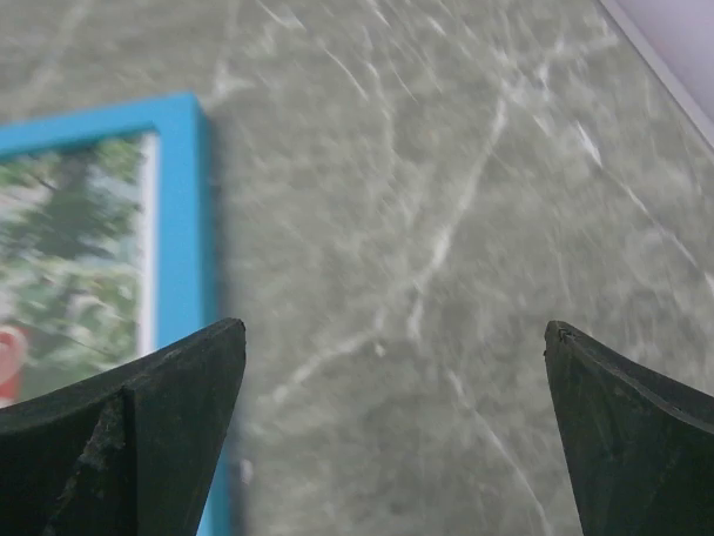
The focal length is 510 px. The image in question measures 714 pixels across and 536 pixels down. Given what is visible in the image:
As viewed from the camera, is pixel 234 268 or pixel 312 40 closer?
pixel 234 268

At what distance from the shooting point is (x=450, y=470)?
19.5 cm

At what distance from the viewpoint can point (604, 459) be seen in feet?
0.329

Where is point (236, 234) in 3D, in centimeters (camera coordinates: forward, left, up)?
(26.5, 6.0, 1.7)

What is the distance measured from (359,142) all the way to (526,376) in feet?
0.516

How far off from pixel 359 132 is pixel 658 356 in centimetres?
19.3

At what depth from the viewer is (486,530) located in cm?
18.3

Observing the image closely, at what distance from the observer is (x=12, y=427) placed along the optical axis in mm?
76

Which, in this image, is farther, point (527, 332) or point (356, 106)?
point (356, 106)

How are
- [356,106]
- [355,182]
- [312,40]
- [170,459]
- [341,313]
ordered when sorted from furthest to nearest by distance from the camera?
[312,40] > [356,106] > [355,182] > [341,313] > [170,459]

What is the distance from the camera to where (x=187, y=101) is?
290mm

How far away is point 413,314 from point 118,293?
0.133m

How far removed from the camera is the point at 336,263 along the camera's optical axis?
0.249 metres

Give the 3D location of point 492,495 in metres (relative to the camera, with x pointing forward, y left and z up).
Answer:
(0.189, -0.052, -0.086)

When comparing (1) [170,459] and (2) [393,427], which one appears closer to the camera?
(1) [170,459]

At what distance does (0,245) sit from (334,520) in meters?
0.206

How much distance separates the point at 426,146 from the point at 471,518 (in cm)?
18.8

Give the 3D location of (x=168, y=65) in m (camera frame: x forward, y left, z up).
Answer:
(0.341, 0.120, 0.130)

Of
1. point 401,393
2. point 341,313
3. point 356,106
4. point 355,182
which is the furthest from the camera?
point 356,106

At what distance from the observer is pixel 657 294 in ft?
0.725

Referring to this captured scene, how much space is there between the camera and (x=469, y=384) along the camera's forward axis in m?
0.211

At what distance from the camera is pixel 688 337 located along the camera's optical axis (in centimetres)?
20.9

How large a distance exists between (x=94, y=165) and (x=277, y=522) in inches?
8.07
